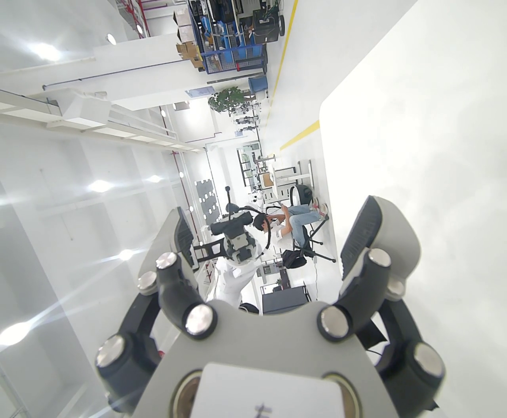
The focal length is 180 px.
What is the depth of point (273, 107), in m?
4.852
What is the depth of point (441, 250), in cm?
23.0
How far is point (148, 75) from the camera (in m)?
4.344
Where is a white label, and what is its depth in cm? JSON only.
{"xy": [229, 391], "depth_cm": 4.4}
